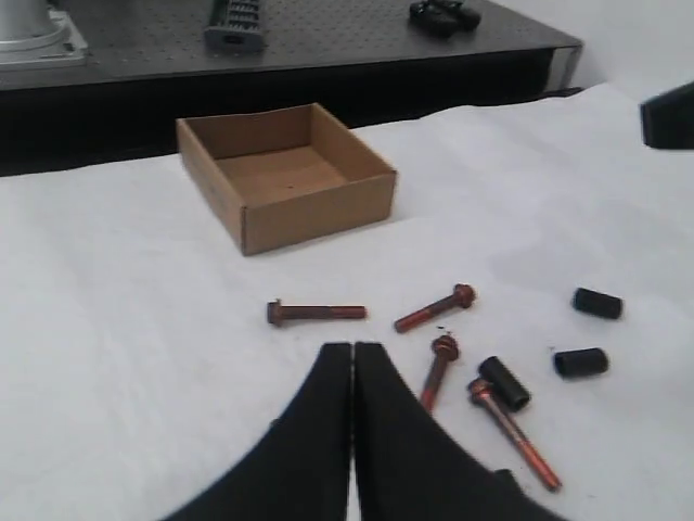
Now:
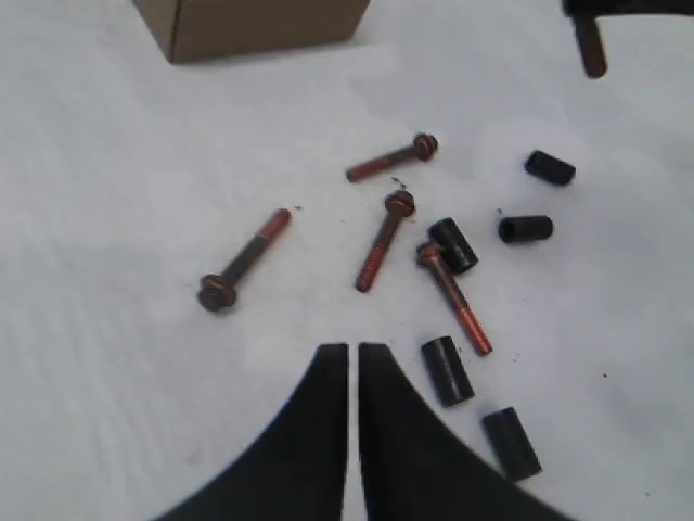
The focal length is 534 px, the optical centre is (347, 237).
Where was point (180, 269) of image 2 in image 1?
[248, 421]
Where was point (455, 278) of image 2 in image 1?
[512, 415]
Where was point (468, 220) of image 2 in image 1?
[520, 361]
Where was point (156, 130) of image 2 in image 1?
[231, 309]
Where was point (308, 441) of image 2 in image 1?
on the gripper
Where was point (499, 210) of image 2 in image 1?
[550, 347]
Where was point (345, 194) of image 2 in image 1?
[394, 344]
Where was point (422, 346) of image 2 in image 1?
hidden
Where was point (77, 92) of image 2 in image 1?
[171, 287]
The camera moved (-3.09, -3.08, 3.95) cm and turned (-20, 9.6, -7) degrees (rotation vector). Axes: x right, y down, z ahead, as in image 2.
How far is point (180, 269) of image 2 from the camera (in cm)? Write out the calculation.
In image 1: (248, 421)
Lens distortion: small
Corrected for the turn = (248, 421) rotated by (20, -9.6, 7) degrees = (148, 213)
Parallax in y = 213 - 269 = -56 px
Pixels from centre = 213 - 237 = -24 px
Depth = (focal length · move down - pixels from centre · move ahead) / parallax = (534 · (-3.08) - (-24) · 3.95) / (-56) = (-1644.72 - (-94.8)) / (-56) = -1549.92 / (-56) = 27.7 cm
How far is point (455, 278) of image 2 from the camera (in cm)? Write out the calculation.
In image 1: (512, 415)
Lens distortion: small
Corrected for the turn = (512, 415) rotated by (20, -9.6, 7) degrees = (401, 232)
Parallax in x = 401 - 455 = -54 px
Pixels from centre = 401 - 347 = 54 px
Depth = (focal length · move right - pixels from centre · move ahead) / parallax = (534 · (-3.09) - 54 · 3.95) / (-54) = (-1650.06 - 213.3) / (-54) = -1863.36 / (-54) = 34.5 cm
